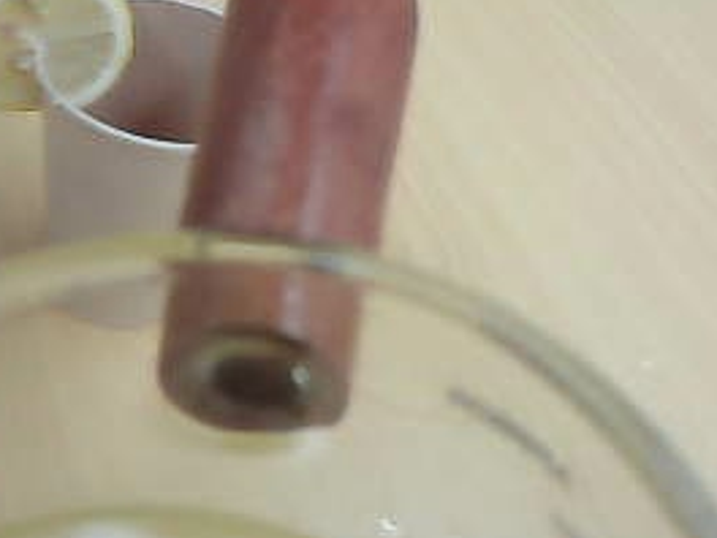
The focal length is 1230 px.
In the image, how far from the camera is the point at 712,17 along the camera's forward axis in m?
0.669

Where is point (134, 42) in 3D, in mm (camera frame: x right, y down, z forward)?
(-75, -75, 406)

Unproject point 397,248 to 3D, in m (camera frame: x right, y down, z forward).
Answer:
(0.015, -0.008, 0.484)

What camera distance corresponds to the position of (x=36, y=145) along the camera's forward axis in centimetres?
46.9

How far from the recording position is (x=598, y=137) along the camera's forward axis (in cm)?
56.7

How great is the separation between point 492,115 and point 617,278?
100 mm

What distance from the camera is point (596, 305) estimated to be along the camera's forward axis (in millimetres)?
491

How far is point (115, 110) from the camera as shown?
1.398 ft

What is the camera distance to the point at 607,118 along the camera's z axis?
57.8 cm

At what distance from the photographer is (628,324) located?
489mm

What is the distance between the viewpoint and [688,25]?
2.158 feet

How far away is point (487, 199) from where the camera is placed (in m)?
0.517

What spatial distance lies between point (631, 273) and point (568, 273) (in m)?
0.029

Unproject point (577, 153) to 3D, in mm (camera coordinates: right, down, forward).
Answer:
(99, -52, 554)
